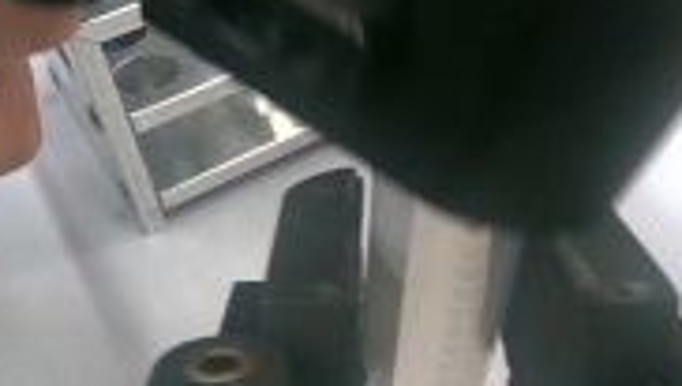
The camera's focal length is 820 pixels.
the point at (13, 357) depth value: 8.7 inches
the point at (50, 118) depth value: 11.5 inches
the point at (421, 346) depth value: 3.5 inches
